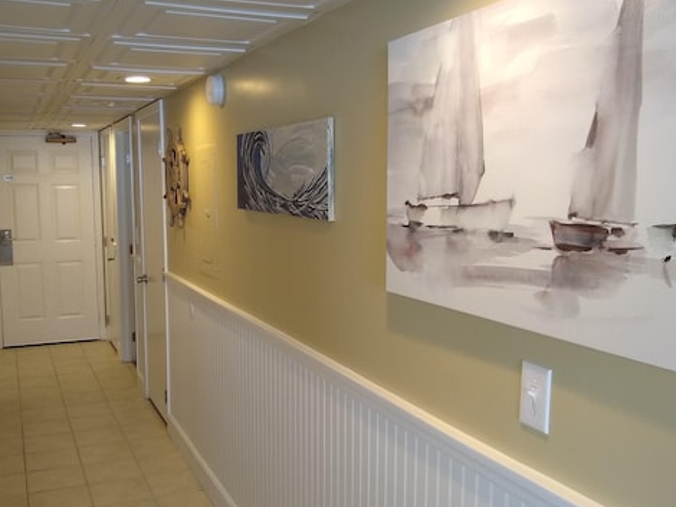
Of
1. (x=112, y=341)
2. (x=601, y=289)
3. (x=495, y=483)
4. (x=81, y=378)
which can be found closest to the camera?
(x=601, y=289)

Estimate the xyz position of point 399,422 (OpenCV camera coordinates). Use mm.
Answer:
(154, 431, 1804)

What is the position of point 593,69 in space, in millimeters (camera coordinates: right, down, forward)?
(414, -299, 1190)

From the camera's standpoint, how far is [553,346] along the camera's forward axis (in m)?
1.33

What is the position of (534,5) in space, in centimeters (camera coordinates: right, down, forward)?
(35, -45, 132)

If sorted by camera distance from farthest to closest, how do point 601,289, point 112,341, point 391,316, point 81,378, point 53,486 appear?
1. point 112,341
2. point 81,378
3. point 53,486
4. point 391,316
5. point 601,289

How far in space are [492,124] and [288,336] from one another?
1.30 metres

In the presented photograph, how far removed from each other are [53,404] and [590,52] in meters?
4.59

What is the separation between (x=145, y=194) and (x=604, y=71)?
4.10m

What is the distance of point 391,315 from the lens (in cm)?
187

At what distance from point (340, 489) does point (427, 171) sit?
105 cm

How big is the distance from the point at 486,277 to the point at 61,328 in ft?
19.7

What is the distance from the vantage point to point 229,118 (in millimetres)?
3084

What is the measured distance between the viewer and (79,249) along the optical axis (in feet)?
21.8

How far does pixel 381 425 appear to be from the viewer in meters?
1.89

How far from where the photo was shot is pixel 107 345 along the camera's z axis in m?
6.58

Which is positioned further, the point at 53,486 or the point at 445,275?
the point at 53,486

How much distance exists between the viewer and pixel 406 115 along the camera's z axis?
1.70 meters

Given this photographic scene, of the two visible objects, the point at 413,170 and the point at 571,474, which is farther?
the point at 413,170

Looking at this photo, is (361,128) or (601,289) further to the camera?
(361,128)

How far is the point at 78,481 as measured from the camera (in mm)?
3626

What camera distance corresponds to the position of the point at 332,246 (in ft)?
7.14

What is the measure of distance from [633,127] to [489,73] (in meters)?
0.39
